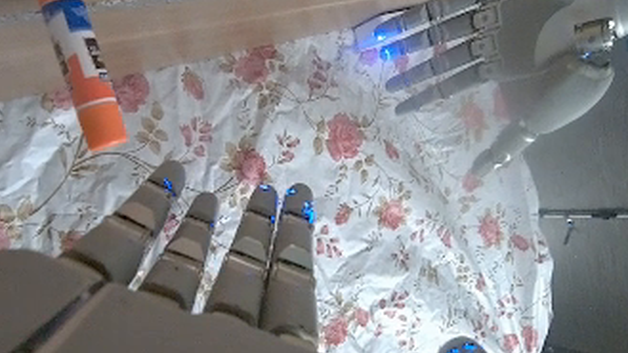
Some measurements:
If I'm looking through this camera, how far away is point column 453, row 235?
96.4 centimeters

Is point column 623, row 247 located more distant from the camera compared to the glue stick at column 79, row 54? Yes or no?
yes

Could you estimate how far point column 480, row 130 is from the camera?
103.3 centimeters

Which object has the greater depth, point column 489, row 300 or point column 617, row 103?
point column 617, row 103

